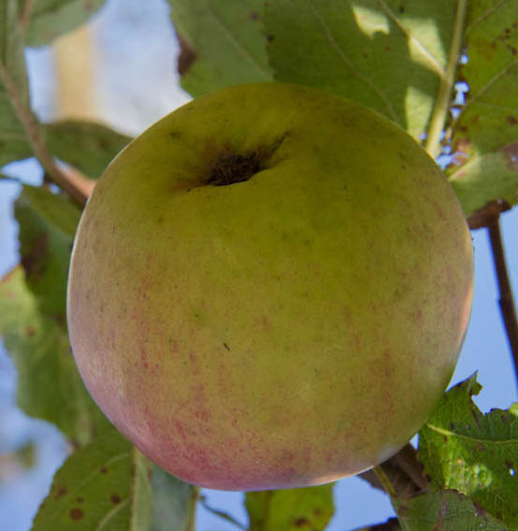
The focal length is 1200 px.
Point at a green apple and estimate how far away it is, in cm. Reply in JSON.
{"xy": [270, 288], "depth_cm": 18.9}
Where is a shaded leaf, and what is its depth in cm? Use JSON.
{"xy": [47, 246], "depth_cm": 31.6}
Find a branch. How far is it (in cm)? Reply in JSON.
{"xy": [504, 292], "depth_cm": 24.8}
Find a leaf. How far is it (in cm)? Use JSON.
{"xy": [473, 452], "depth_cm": 22.2}
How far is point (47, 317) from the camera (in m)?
0.324
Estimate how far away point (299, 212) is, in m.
0.192
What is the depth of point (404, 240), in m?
0.196
